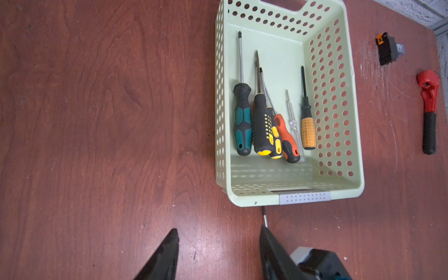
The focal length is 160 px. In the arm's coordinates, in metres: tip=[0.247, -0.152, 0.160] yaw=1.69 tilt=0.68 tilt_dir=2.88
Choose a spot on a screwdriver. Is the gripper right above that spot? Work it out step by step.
Screwdriver: at (241, 89)
Going straight down, the gripper lands at: (192, 193)
Error right in the image ≈ 0.072 m
Error up in the image ≈ 0.152 m
Image right, in the arm's axes = (cos(yaw), sin(yaw)) = (cos(1.69), sin(1.69)) = (-0.119, 0.993)
Image up, in the arm's axes = (-sin(yaw), cos(yaw)) = (-0.993, -0.119)
Move = error right * image right + error up * image up = 0.072 * (-0.119, 0.993) + 0.152 * (-0.993, -0.119) = (-0.160, 0.053) m
New position = tip + move = (0.247, -0.152) + (-0.160, 0.053) = (0.087, -0.099) m
Distance to move = sqrt((-0.160)^2 + 0.053^2) = 0.169 m
Lined up (within 0.02 m)? 0.169 >= 0.02, so no
